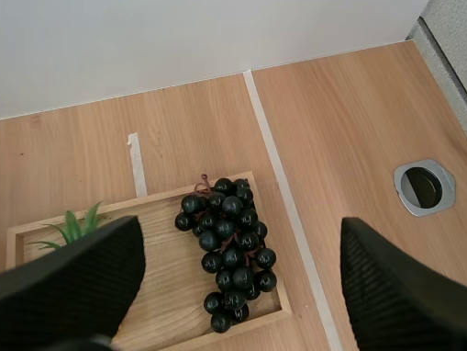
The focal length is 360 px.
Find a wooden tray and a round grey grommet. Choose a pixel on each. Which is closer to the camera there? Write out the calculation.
Wooden tray: at (166, 318), depth ~ 36.1 cm
Round grey grommet: at (423, 183), depth ~ 46.5 cm
Comparison: 36.1 < 46.5
Closer: wooden tray
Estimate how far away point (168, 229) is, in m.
0.399
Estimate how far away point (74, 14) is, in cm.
33.8
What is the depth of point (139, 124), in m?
0.462
